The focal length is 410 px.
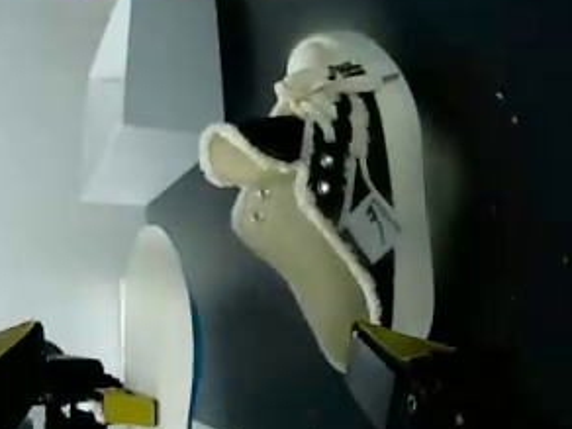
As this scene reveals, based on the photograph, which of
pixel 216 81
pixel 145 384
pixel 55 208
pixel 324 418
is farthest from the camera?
pixel 55 208

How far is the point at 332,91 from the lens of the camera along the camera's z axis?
0.266 meters

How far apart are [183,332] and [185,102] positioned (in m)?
0.351

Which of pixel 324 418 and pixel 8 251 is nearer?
pixel 324 418

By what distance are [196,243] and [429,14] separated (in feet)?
1.478

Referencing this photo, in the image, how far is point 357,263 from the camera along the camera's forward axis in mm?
239

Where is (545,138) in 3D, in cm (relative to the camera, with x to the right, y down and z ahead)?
(15.4, -4.0, 20.4)

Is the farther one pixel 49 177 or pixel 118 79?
pixel 49 177

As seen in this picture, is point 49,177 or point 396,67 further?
point 49,177

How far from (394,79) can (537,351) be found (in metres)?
0.201

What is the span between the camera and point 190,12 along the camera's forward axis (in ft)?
1.821

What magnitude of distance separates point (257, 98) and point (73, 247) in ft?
4.324

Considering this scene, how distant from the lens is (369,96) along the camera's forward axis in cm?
27.1

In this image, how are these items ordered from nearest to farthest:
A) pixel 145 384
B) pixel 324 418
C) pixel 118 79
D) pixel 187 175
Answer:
pixel 145 384, pixel 324 418, pixel 187 175, pixel 118 79

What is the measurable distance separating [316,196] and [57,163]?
159.8 centimetres

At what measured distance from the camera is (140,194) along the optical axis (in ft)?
2.461

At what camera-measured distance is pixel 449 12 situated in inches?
10.06

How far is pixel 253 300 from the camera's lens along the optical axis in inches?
18.11

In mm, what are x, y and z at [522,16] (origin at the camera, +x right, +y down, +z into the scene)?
(155, -116, 208)

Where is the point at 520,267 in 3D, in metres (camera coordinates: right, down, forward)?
(0.141, 0.033, 0.216)

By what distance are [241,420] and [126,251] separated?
1.316 m

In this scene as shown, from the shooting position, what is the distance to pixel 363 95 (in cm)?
27.2

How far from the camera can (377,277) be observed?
9.87 inches
